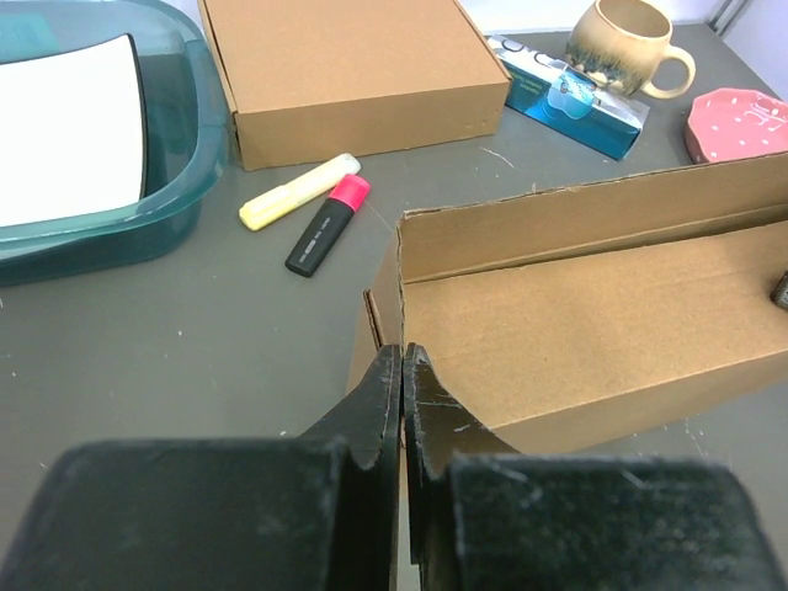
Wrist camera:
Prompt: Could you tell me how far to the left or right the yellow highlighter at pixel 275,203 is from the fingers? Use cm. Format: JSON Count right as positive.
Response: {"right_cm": -10.7}

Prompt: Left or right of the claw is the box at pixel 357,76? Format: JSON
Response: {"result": "left"}

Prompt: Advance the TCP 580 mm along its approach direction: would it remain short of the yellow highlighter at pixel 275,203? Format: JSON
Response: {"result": false}

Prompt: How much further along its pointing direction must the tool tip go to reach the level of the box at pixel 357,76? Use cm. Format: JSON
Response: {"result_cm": 34.0}

